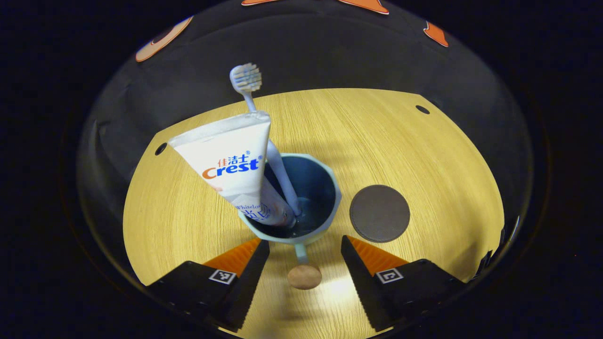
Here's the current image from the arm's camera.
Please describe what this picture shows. A wide-angle view shows a light wood-grain surface bearing a cup with a toothbrush and a Crest tube in it, beside a dark round disc, with two gripper fingers at the lower edge.
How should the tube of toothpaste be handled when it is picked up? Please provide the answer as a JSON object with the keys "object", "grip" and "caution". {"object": "tube of toothpaste", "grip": "Hold the flat upper end gently and lift straight up.", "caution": "Avoid squeezing firmly, as the tube is soft and its contents may be forced out."}
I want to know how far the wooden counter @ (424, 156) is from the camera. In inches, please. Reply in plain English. I'd estimate 10.6 inches.
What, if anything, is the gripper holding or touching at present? The gripper does not appear to be holding anything, as its fingers are open.
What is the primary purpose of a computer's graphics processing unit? Its primary purpose is to render images and graphics by performing many calculations in parallel.
